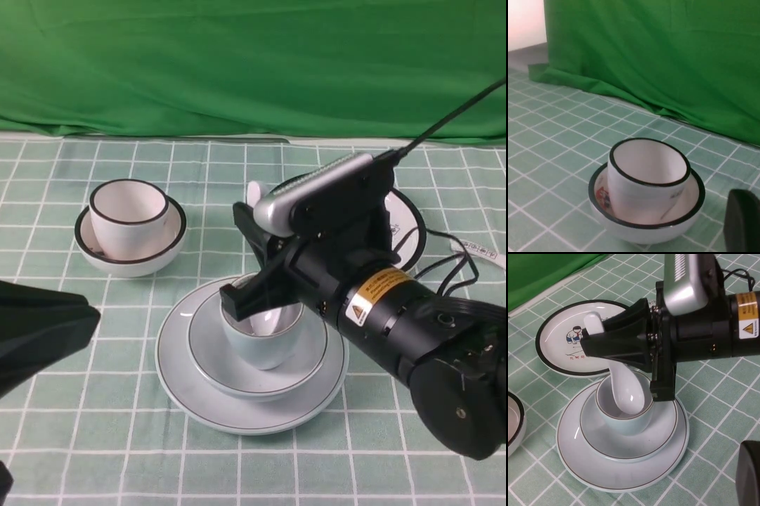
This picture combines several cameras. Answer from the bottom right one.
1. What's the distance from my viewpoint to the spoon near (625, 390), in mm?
about 383 mm
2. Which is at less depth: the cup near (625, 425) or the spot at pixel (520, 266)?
the cup near (625, 425)
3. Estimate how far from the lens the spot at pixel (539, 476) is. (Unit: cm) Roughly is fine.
about 41 cm
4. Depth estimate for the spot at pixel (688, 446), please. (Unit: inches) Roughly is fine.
about 17 in
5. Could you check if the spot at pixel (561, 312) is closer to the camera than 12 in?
no
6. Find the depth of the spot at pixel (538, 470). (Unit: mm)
about 418 mm
